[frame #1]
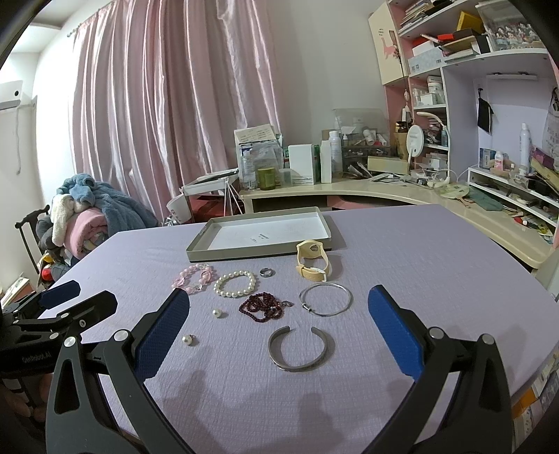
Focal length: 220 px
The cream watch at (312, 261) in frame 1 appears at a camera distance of 38.4 cm.
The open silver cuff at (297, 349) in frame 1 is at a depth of 21.8 cm.
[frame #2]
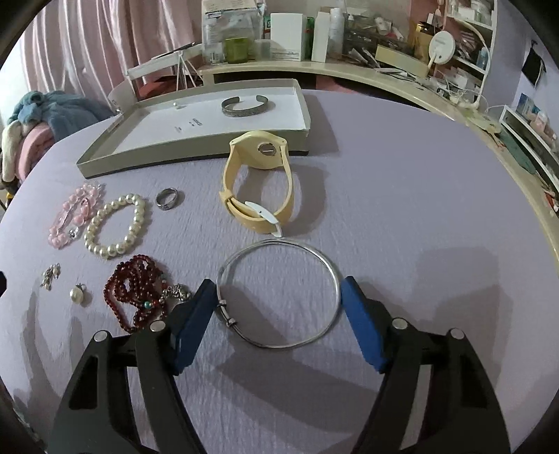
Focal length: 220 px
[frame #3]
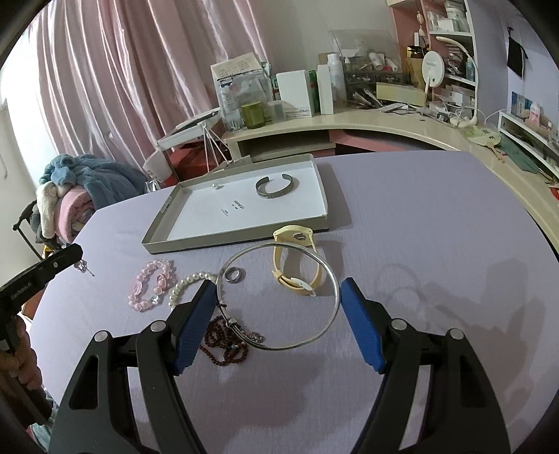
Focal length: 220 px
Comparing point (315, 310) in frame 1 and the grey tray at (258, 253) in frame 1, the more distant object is the grey tray at (258, 253) in frame 1.
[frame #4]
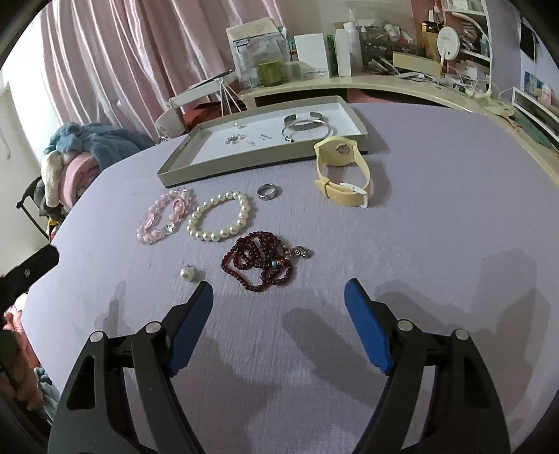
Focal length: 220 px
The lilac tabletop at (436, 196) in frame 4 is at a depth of 17.6 cm.
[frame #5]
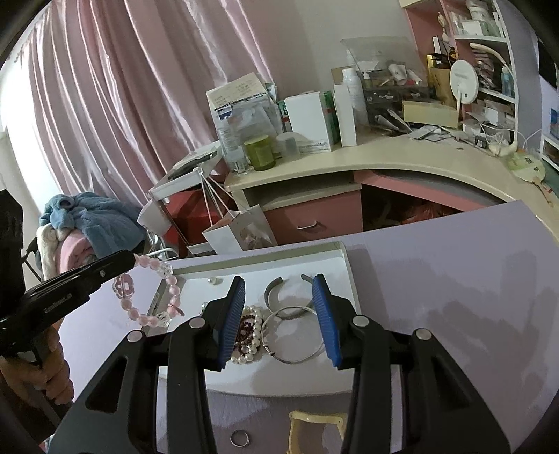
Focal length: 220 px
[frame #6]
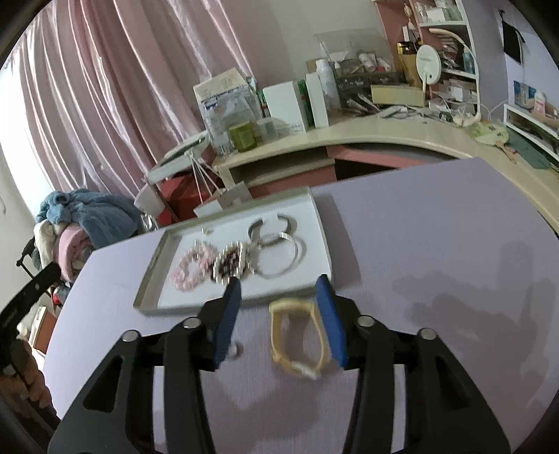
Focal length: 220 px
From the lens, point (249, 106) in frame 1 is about 111.1 cm away.
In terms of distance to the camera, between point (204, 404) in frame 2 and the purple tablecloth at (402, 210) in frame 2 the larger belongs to the purple tablecloth at (402, 210) in frame 2.
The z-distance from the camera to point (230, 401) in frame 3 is 14.6 cm.
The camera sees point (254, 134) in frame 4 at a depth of 34.9 cm.
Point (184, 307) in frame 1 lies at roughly 9.9 cm from the camera.
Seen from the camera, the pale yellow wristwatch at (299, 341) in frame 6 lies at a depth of 19.7 cm.
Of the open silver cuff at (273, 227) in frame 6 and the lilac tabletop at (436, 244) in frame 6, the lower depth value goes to the lilac tabletop.
